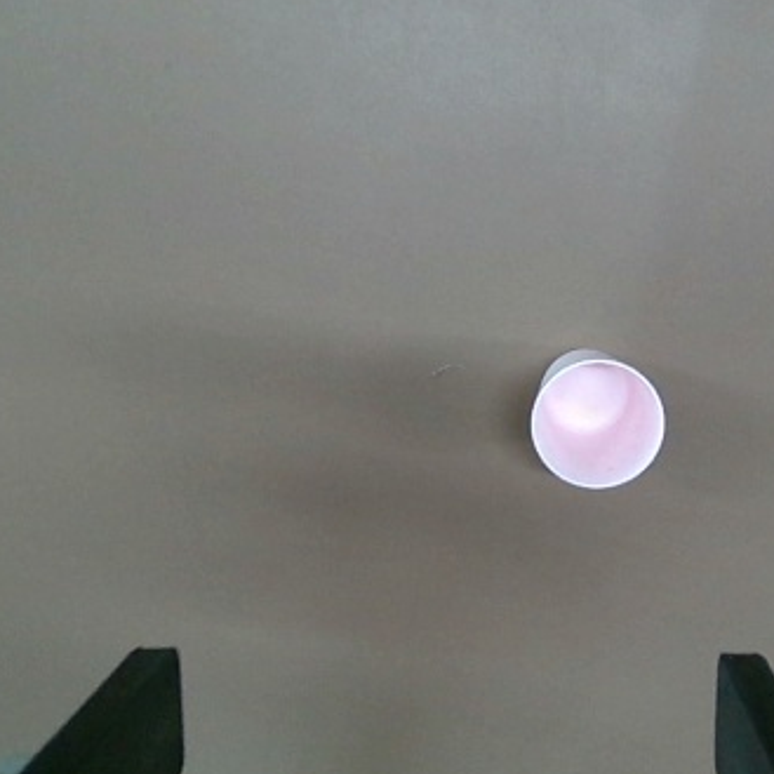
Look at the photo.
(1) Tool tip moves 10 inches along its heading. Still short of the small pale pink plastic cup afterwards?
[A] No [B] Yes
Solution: B
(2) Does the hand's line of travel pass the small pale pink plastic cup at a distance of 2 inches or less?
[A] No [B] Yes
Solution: A
